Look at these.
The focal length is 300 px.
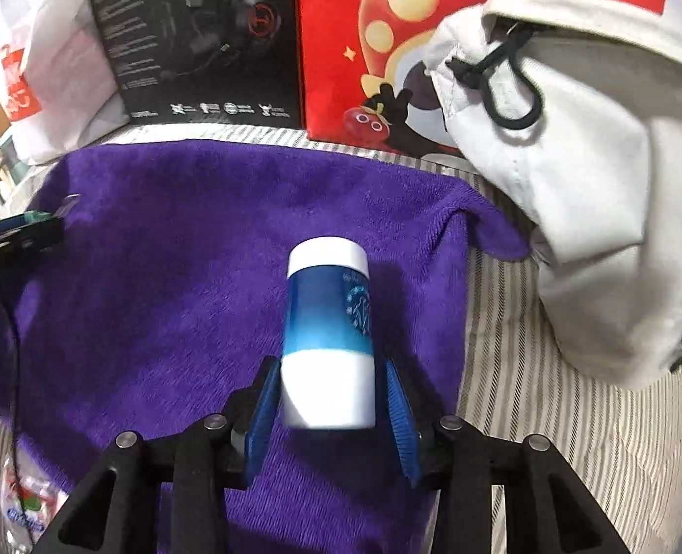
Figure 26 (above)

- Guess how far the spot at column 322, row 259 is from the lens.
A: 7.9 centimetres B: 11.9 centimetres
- B
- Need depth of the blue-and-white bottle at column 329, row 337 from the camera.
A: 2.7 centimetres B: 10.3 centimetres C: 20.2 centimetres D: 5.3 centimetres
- B
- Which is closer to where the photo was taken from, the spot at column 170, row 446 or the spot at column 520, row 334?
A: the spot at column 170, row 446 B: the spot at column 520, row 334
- A
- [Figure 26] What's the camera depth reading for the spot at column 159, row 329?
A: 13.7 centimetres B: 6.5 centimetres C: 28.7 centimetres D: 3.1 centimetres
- A
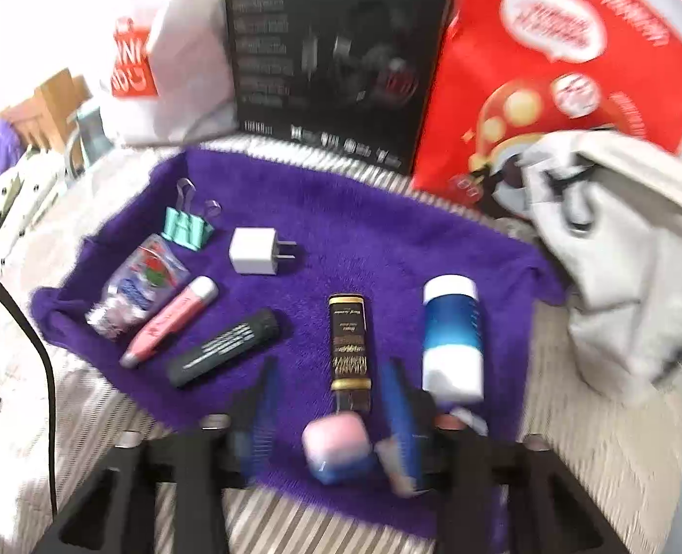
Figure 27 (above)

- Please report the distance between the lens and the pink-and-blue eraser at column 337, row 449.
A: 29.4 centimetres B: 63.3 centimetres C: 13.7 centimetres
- C
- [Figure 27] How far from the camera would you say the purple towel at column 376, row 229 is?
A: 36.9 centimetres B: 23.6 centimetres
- B
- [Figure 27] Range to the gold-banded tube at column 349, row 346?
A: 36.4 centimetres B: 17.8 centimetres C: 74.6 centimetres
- B
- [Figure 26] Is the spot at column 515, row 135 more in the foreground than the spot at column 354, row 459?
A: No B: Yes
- B
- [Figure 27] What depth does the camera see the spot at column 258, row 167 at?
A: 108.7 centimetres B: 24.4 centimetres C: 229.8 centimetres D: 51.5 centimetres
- B
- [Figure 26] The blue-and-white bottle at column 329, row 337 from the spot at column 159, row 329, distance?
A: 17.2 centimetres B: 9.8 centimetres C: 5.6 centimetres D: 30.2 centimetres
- B
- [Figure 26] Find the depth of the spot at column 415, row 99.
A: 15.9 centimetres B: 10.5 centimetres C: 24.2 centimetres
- A
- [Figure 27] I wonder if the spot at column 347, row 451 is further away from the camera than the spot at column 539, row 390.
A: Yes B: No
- B
